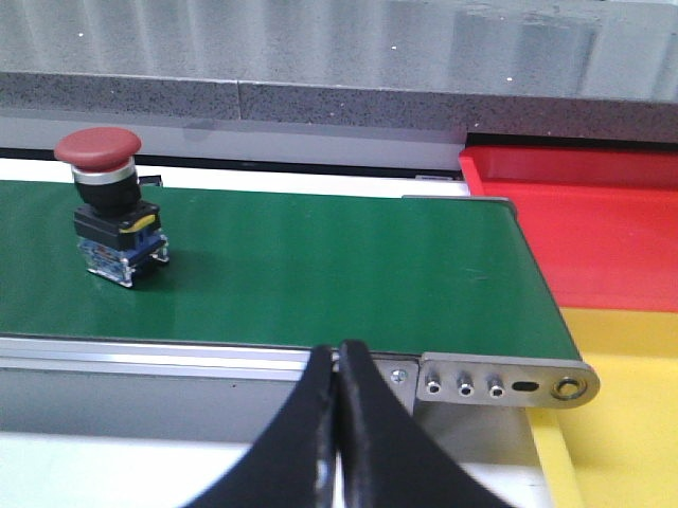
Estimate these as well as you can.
Q: How far sideways must you move the gripper to be aligned with the glossy green conveyor belt at (415,275) (mm)? Just the number. Use signs: + is right.
A: 40
Q: what depth is the glossy green conveyor belt at (415,275) at
(Unit: mm) Just the number.
A: 289
Q: With depth held fixed, what translation aligns the gripper with the yellow tray at (608,450) (mm)? Just the number. Use signs: + is right and up.
A: (140, -129)
Q: How far should the end effector advance along its axis to be level with the yellow tray at (608,450) (mm)? Just the number.
A: 124
